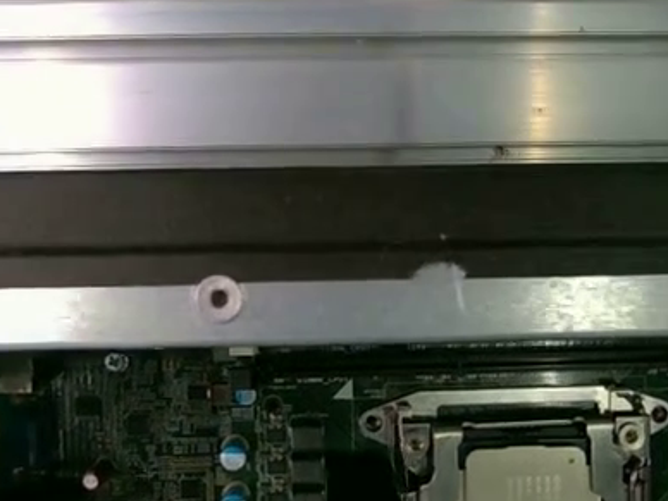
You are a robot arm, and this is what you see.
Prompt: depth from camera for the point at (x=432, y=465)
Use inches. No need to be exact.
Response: 9 in

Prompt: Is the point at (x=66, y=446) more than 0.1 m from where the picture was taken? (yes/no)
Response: yes

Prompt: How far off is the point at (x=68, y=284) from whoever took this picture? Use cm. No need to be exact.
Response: 7 cm

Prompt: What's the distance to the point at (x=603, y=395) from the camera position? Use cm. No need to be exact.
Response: 23 cm

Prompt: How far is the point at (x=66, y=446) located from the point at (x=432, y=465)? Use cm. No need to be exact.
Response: 12 cm

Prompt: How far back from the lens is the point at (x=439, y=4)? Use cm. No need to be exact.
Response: 24 cm

